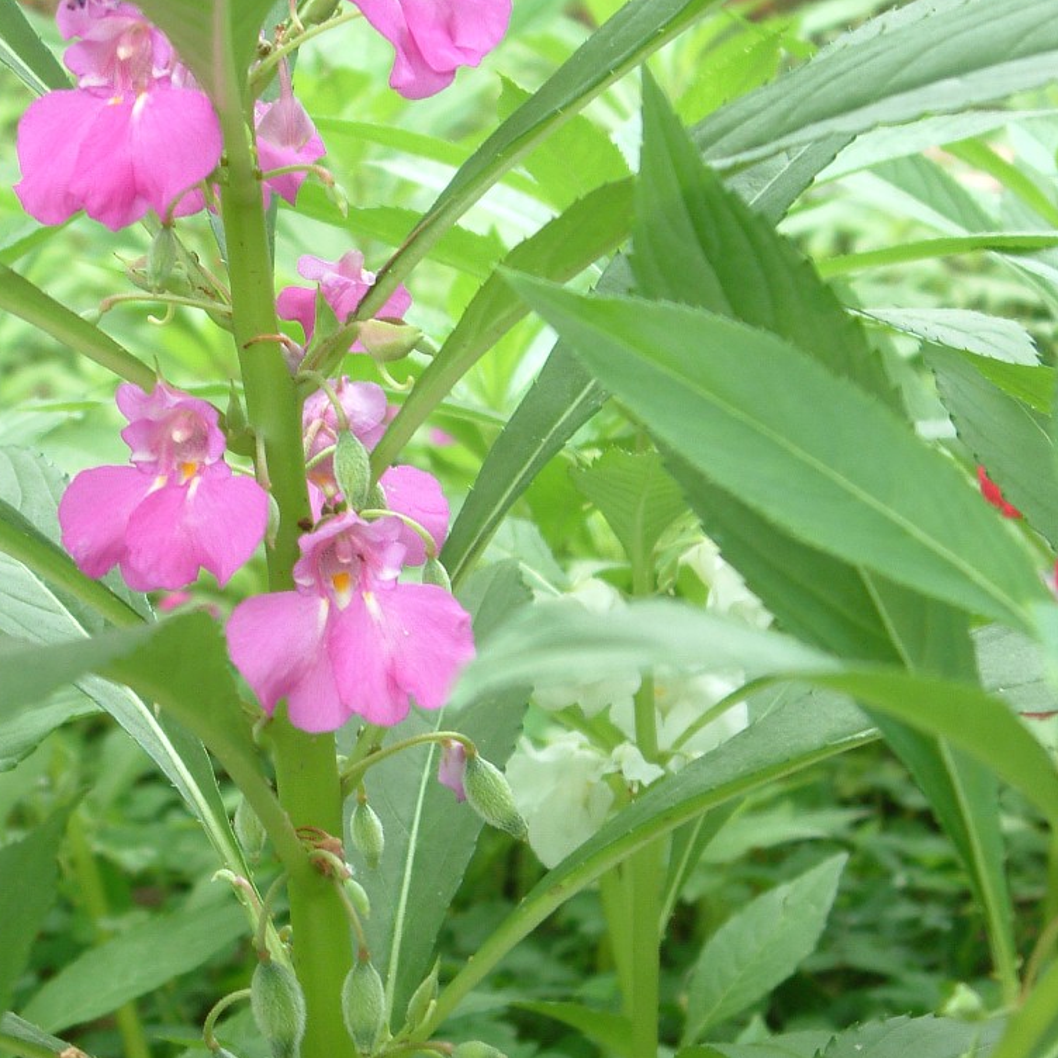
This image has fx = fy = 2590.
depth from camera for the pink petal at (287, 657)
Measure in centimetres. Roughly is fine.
37 cm
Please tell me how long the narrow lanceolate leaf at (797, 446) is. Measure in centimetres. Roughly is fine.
7 cm
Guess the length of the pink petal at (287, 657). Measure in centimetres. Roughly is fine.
2 cm
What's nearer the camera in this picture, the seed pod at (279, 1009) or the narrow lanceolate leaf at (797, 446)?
the narrow lanceolate leaf
